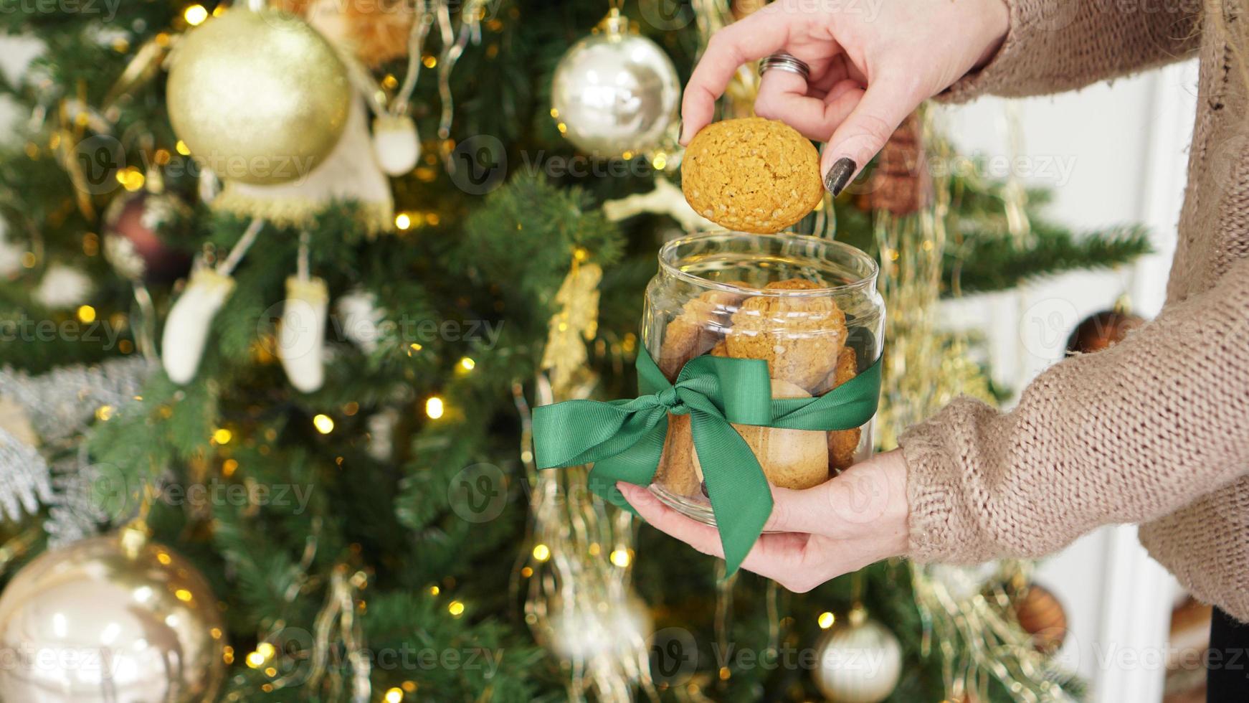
Input: Which has more distance from the camera: the green ribbon bow or the gold christmas ornament at pixel <257, 96>?
Output: the gold christmas ornament
Input: I'm wondering how far the sweater cuff at pixel <941, 490> is from the glass jar at pixel <772, 327>. (in centimetres) Roughly is fine.
Output: 11 cm
Input: Could you tell me the width of the white hanging ornament at pixel <614, 91>? (in centimetres) Roughly is fine.
Output: 8 cm
Input: How wide is the glass jar at pixel <772, 327>, for grasping purposes? (in centimetres) Roughly is fine.
Output: 11 cm
Input: Quick check: width of the gold christmas ornament at pixel <257, 96>? (in centimetres) Roughly is fine.
Output: 10 cm
Input: What's the camera's distance to the white hanging ornament at pixel <614, 91>? (in centimetres) Roughly is fine.
Output: 74 cm
